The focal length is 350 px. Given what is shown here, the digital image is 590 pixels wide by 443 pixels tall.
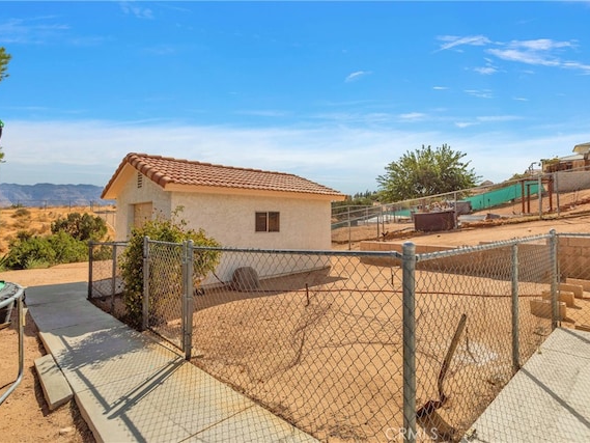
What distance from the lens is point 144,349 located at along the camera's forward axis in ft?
16.0

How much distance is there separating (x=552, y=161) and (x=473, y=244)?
108 ft

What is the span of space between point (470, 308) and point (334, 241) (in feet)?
40.8

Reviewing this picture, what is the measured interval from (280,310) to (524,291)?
489 cm

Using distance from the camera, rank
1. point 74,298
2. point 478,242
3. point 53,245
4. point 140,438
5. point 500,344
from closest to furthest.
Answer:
point 140,438, point 500,344, point 74,298, point 478,242, point 53,245

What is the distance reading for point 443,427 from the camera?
9.73ft

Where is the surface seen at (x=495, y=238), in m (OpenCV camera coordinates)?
(7.09, 0.59, 12.45)

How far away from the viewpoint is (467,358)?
4384 mm

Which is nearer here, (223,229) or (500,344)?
(500,344)

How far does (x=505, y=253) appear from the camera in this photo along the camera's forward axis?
976 centimetres

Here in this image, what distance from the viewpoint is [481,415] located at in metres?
2.99

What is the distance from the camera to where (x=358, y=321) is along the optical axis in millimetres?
6357

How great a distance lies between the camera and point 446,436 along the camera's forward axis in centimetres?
287

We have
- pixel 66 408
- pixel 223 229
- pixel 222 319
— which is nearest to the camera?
pixel 66 408

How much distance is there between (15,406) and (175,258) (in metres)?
2.60

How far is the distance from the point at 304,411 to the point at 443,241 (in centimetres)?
1203

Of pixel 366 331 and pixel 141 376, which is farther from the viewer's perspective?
pixel 366 331

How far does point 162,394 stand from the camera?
3628mm

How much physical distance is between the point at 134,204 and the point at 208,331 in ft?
21.3

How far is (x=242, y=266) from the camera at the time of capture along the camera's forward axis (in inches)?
397

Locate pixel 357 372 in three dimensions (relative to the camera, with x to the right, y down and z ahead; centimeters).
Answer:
(76, 185, 428)

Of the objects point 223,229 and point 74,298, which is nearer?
point 74,298

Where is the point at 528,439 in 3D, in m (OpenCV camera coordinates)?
(1.76, 1.65, 2.66)
